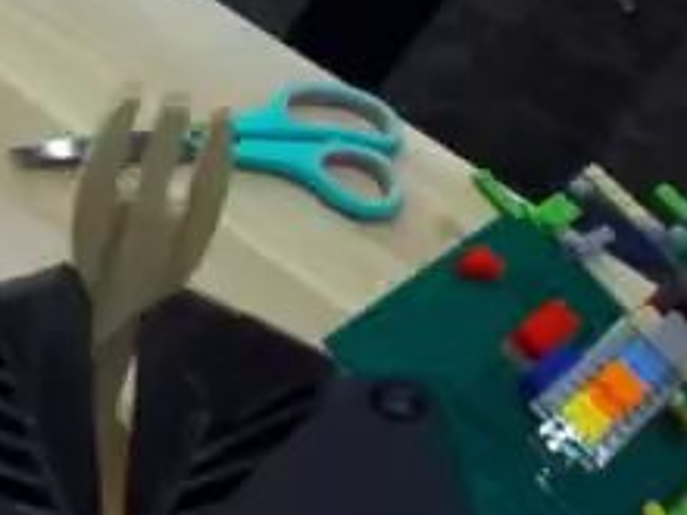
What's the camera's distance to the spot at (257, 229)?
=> ~52.6 centimeters.
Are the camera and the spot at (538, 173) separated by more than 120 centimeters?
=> Yes.
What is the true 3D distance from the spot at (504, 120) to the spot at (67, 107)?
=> ~164.3 centimeters.
